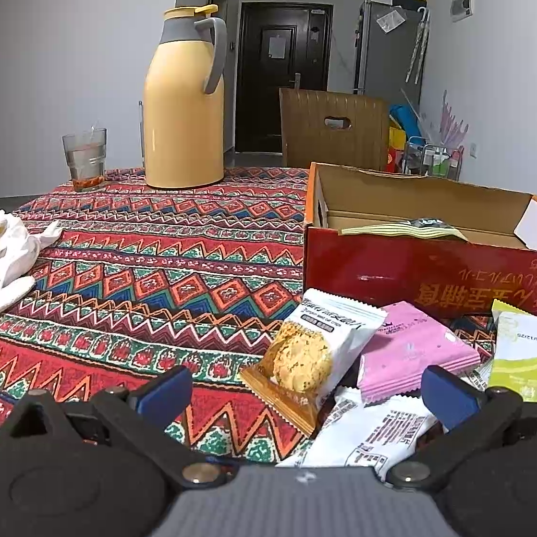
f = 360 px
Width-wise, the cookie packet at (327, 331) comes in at 0.045 metres.
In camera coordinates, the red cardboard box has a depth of 0.241 metres.
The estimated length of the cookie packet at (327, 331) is 0.075 metres.
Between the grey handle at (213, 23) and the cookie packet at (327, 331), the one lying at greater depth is the grey handle.
